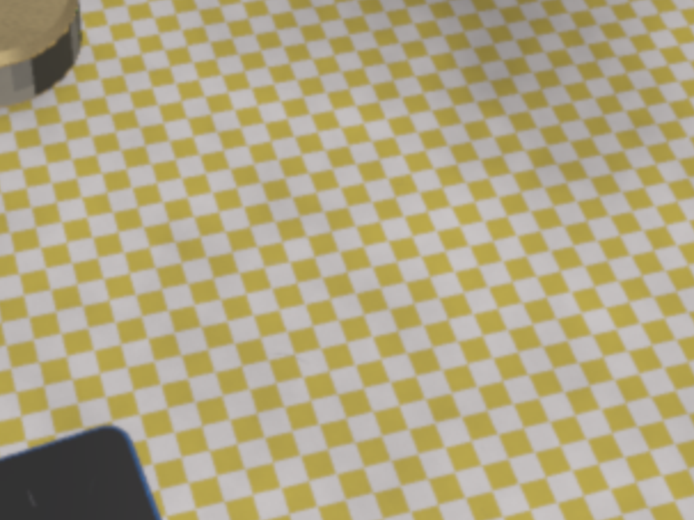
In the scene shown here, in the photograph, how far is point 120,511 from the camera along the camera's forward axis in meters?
0.52

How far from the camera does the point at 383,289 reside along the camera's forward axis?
1.963ft

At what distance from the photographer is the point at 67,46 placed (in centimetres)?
63.5

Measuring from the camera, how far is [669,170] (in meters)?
0.65

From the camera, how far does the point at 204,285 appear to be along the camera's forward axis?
23.30 inches

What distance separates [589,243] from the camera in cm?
62.2

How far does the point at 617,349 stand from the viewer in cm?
59.1

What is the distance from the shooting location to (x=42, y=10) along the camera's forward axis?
0.63m
